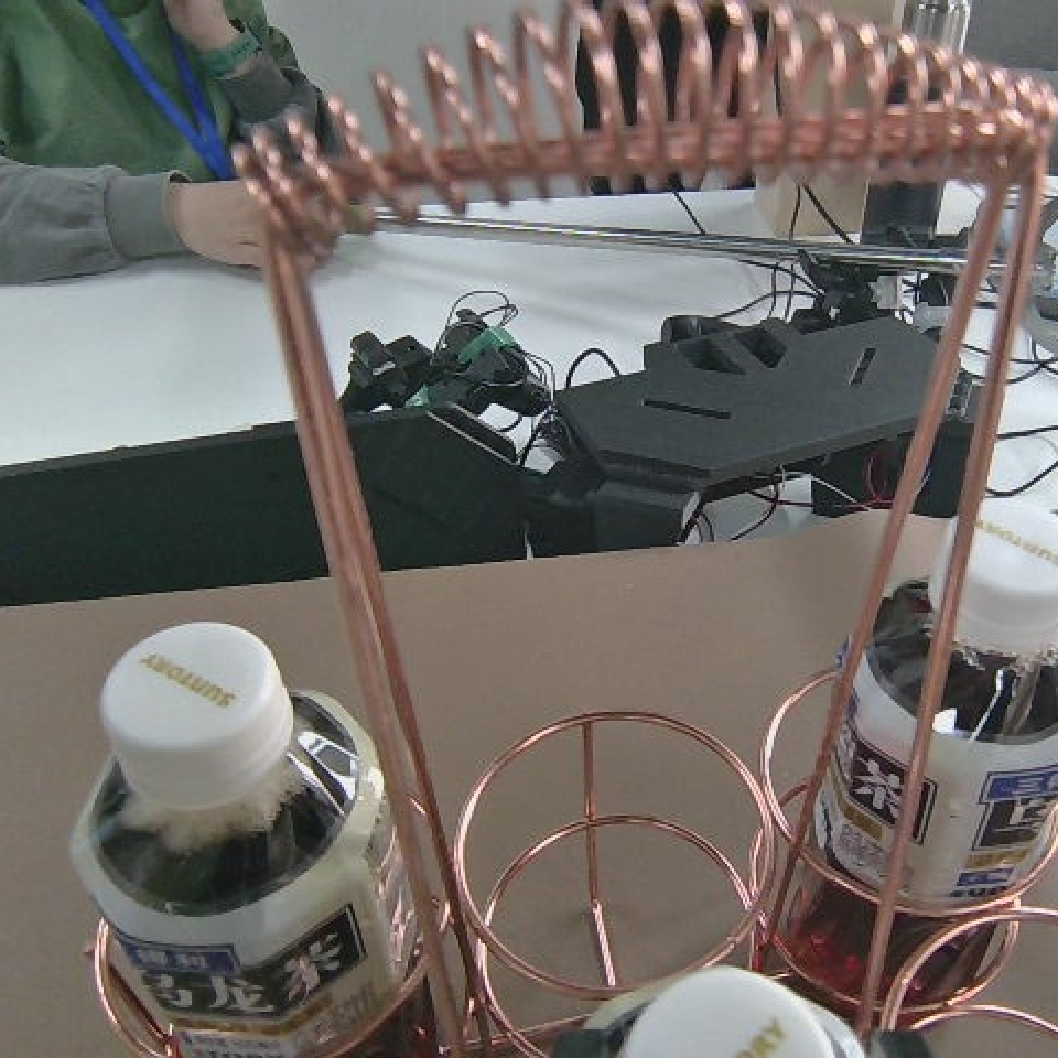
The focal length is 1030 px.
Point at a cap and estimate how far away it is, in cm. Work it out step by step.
Position in the image: (195, 704)
Edge pixels: (166, 632), (229, 801)
Span in pixels = √((229 - 166)² + (801 - 632)²) = 180 px
Actual span ≈ 3.4 cm
Depth = focal length × actual span / span in pixels = 1030 × 3.4 / 180 = 19.5 cm
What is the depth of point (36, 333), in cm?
87.6
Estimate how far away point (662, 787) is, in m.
0.423
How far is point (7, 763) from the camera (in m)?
0.425
